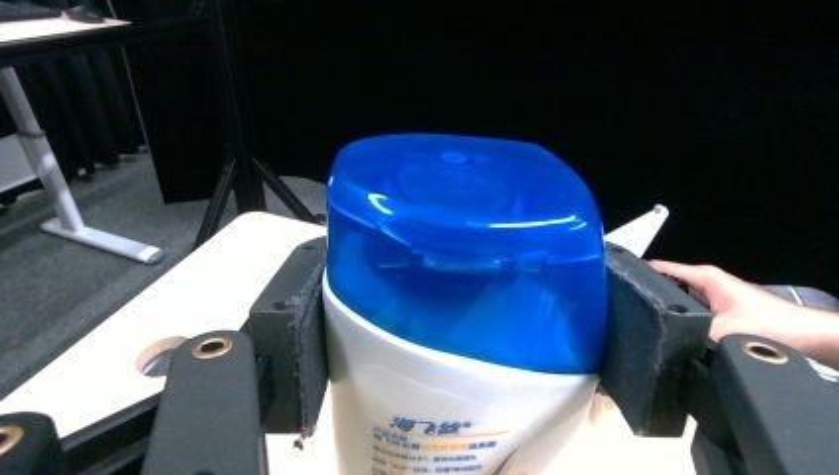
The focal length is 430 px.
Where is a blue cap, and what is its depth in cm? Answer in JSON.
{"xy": [464, 256], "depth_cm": 6.6}
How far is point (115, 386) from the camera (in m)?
0.362
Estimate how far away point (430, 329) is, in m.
0.070
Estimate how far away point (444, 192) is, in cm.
7.3
